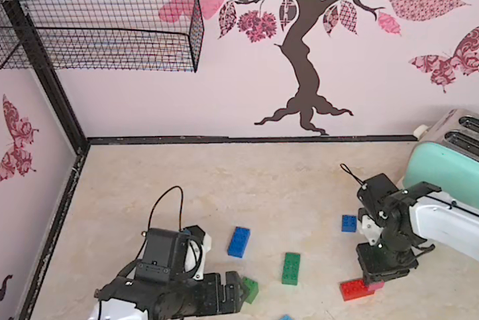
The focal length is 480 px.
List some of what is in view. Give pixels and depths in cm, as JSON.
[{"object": "long blue lego brick", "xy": [238, 247], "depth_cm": 101.4}, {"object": "long green lego brick", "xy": [290, 261], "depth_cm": 100.0}]
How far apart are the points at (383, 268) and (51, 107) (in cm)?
85.2
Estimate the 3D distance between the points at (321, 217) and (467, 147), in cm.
34.5
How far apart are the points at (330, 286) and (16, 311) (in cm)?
64.8
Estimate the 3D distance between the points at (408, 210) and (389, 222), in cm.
4.4
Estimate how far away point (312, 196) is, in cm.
112.6
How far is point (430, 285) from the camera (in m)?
0.979
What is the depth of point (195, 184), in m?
1.147
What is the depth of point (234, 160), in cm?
120.6
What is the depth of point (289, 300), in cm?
95.7
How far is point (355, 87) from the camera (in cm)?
118.9
